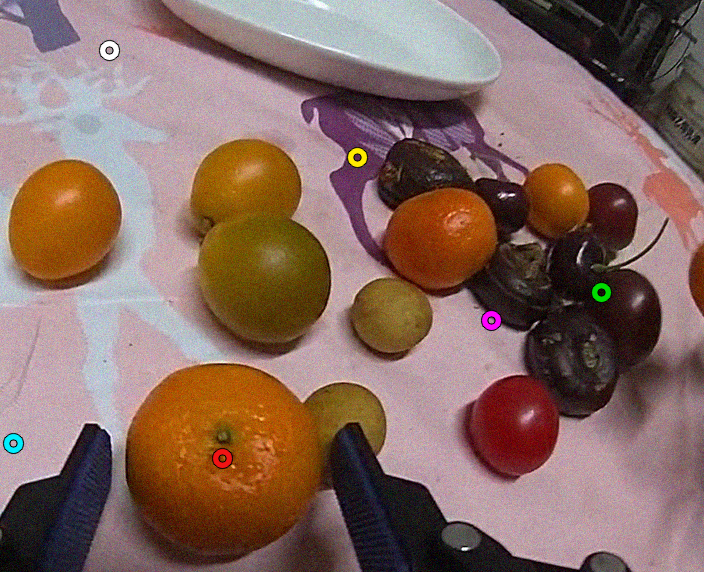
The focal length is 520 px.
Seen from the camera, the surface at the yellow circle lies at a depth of 10 in.
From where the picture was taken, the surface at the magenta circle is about 8 in away.
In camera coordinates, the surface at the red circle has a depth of 4 in.
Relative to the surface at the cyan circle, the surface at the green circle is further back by 4 in.
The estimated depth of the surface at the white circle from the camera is 9 in.
